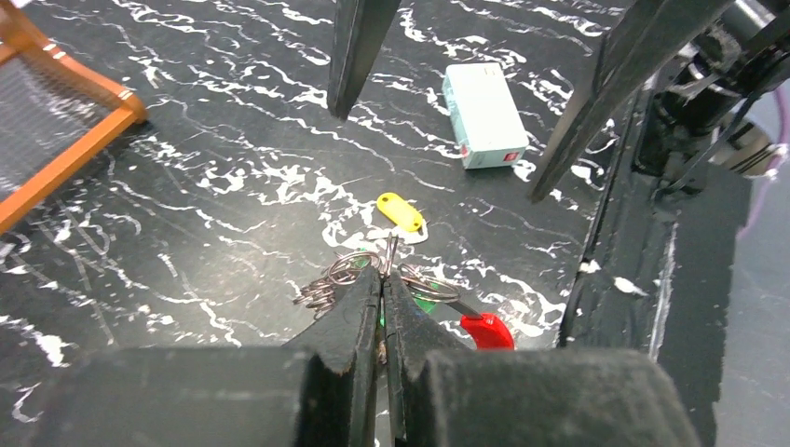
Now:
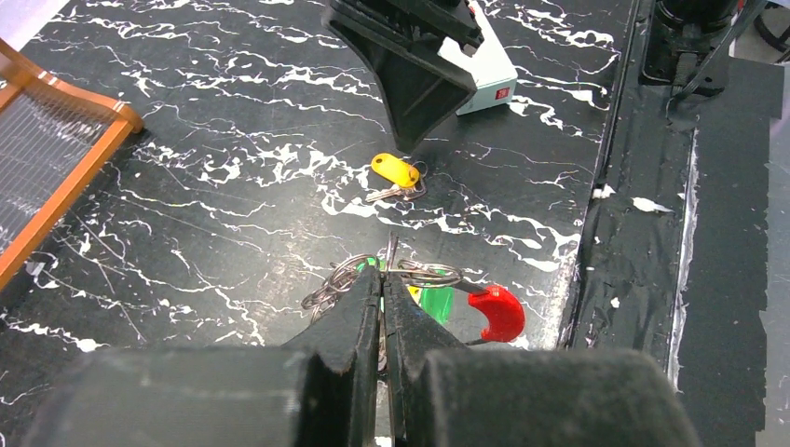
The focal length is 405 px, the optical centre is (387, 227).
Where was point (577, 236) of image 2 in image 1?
[562, 305]
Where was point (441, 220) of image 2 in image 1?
[438, 269]
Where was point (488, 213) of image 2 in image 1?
[483, 270]
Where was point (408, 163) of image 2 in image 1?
[413, 207]
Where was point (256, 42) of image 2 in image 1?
[276, 55]
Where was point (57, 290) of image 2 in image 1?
[23, 276]
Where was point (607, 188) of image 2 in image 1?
[593, 264]
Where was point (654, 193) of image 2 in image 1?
[634, 275]
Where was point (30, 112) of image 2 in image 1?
[23, 79]
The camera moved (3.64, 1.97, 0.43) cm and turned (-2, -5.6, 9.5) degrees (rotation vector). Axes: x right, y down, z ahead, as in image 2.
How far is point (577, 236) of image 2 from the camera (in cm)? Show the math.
Match in image 1: (562, 305)
Lens distortion: small
Corrected for the turn = (562, 305) rotated by (2, 5.6, -9.5) degrees = (620, 259)
Disparity in x = 620 − 577 = 43 px
Pixels from centre = 620 − 387 = 233 px
Depth = (focal length × move right − pixels from centre × move ahead) ÷ disparity = (405 × 3.64 − 233 × 0.43) ÷ 43 = (1474.2 − 100.19) ÷ 43 = 1374.01 ÷ 43 = 32.0 cm
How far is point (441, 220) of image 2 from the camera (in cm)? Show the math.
Match in image 1: (438, 269)
Lens distortion: small
Corrected for the turn = (438, 269) rotated by (2, 5.6, -9.5) degrees = (484, 243)
Disparity in x = 484 − 441 = 43 px
Pixels from centre = 484 − 387 = 97 px
Depth = (focal length × move right − pixels from centre × move ahead) ÷ disparity = (405 × 3.64 − 97 × 0.43) ÷ 43 = (1474.2 − 41.71) ÷ 43 = 1432.49 ÷ 43 = 33.3 cm
